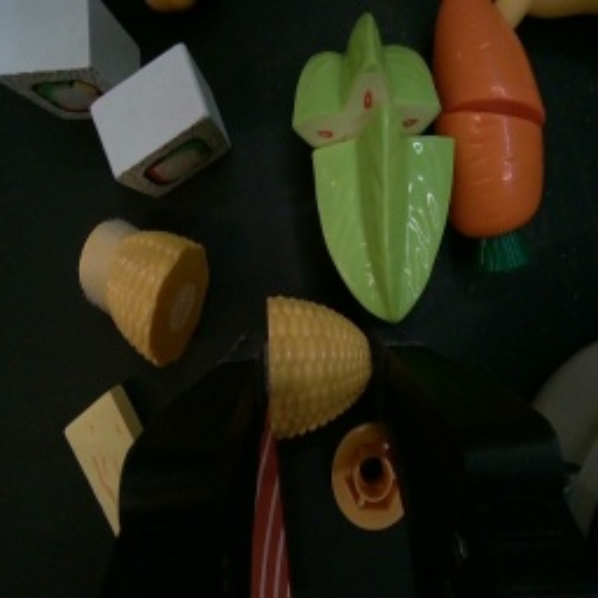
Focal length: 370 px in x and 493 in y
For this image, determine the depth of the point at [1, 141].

roughly 16.3 cm

